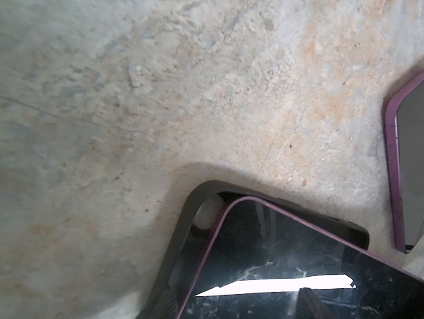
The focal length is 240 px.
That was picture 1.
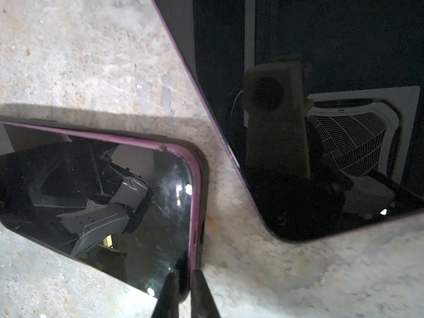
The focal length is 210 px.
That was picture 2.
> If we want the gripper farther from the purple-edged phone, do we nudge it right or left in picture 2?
right
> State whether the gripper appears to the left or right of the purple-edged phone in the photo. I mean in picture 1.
left
